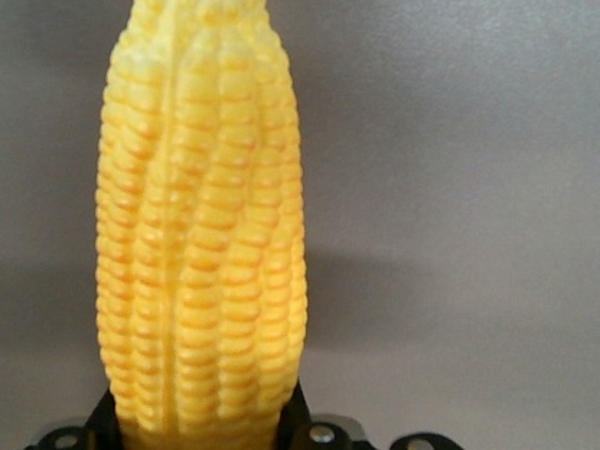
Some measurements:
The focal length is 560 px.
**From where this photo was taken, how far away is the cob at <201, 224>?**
105mm

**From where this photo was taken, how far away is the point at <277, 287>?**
116mm

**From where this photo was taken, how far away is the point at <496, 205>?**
170mm

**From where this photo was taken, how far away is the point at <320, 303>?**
183mm

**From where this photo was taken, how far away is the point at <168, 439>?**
120mm

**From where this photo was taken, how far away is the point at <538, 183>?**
167mm

